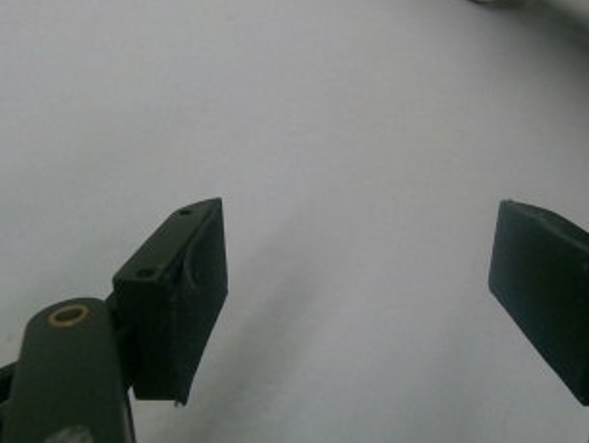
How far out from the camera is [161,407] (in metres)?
0.134

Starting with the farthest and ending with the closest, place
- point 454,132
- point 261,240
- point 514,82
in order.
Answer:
point 514,82, point 454,132, point 261,240

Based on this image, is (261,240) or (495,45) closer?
(261,240)

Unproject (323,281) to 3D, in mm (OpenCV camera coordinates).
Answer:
(12, 24, 168)

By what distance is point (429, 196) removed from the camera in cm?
20.4

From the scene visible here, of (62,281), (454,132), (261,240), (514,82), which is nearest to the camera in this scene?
(62,281)

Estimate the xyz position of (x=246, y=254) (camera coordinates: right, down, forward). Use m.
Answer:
(-0.019, 0.013, 0.167)

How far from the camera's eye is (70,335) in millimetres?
64

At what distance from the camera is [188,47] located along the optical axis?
0.218 metres

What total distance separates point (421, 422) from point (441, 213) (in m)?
0.095

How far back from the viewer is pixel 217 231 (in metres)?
0.099

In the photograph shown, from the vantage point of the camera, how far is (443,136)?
22.8cm

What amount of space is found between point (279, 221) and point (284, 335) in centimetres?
4.8

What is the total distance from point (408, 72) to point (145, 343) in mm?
229

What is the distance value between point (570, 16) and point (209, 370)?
393 mm

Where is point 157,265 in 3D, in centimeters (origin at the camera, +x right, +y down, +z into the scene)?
(-2.3, 0.8, 7.3)

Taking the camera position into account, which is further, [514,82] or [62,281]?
[514,82]

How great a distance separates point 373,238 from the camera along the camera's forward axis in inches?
7.23

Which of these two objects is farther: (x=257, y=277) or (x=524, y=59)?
(x=524, y=59)

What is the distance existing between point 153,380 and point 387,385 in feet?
0.337

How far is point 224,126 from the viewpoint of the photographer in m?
0.197

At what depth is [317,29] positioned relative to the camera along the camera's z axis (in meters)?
0.250

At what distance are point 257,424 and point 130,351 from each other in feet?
0.268
